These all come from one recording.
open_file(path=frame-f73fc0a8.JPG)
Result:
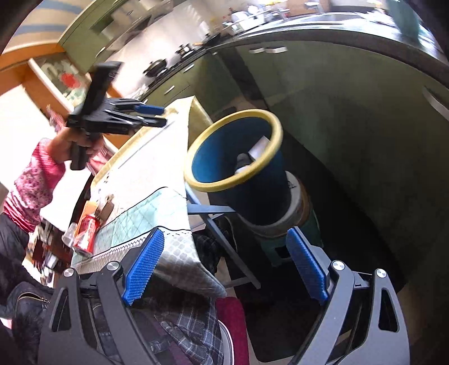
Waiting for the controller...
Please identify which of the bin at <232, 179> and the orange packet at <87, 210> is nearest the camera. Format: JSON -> {"result": "bin"}
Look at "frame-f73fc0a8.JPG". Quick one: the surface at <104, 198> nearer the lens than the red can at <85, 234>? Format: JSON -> {"result": false}
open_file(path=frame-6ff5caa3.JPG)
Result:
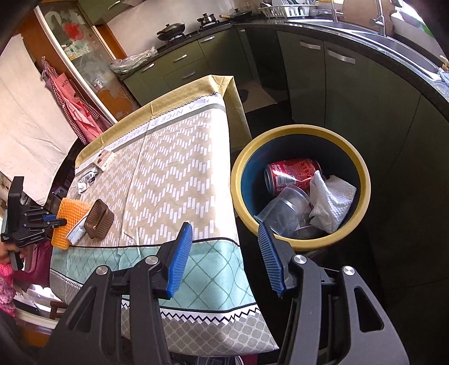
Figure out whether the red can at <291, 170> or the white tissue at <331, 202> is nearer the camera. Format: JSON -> {"result": "white tissue"}
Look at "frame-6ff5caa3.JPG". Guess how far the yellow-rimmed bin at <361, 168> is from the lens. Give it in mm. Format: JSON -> {"result_mm": 208}
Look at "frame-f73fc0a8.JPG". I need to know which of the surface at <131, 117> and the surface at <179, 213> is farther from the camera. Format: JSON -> {"result": "surface at <179, 213>"}
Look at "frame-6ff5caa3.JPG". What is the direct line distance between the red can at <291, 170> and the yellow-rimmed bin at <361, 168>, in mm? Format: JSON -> {"result_mm": 139}
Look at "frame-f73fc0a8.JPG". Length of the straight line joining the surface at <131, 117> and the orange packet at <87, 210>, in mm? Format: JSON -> {"result_mm": 375}
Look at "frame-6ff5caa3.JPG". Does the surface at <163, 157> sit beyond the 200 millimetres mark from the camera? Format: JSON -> {"result": true}
